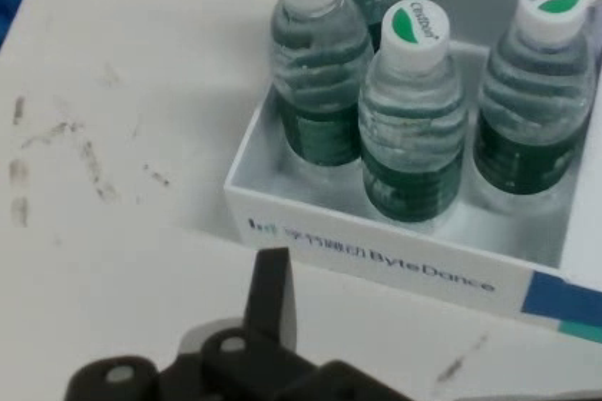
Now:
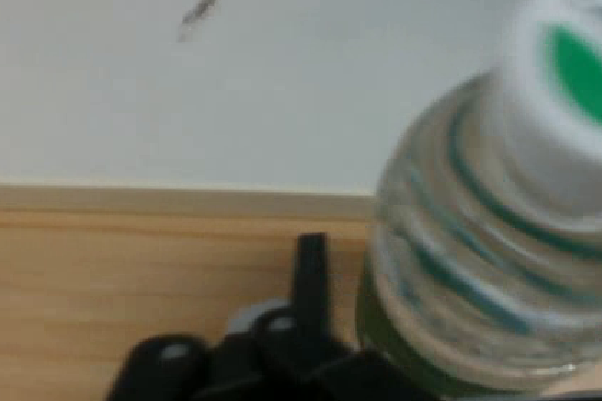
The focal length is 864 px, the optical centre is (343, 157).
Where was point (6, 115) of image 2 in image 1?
out of view
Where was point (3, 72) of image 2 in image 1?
hidden
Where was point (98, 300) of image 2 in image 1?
out of view
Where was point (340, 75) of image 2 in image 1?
out of view
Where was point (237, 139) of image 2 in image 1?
out of view
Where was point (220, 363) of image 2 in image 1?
on the gripper
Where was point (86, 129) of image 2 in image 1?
out of view
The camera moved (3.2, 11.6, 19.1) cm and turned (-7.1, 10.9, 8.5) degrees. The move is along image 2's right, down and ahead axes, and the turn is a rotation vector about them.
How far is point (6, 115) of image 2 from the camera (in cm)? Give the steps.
Match in image 1: out of view, so can't triangulate
Depth ≈ 31.4 cm
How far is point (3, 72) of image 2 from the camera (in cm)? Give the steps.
Match in image 1: hidden, so can't triangulate
Depth ≈ 32.1 cm
